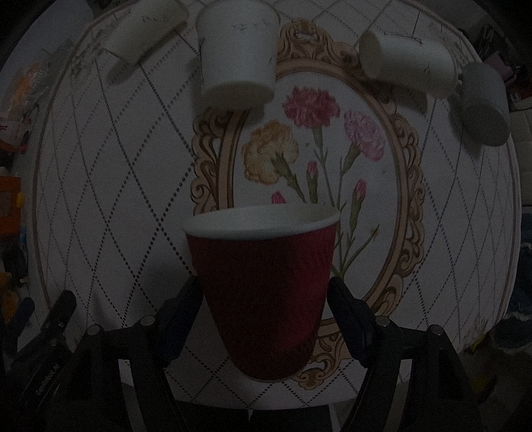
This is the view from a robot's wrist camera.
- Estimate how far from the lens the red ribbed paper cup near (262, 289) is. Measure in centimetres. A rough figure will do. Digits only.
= 8
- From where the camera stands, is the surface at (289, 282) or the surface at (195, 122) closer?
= surface at (289, 282)
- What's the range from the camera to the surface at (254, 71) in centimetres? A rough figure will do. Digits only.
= 10
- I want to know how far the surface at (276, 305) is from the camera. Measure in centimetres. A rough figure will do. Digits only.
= 8
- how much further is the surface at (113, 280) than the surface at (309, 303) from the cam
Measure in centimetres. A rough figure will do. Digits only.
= 7
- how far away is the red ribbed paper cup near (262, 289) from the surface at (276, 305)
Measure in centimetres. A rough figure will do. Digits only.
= 1
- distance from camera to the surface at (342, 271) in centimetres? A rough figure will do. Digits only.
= 16
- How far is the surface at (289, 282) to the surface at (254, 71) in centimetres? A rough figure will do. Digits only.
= 13
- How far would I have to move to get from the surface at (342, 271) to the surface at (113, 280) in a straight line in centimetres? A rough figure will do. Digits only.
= 22
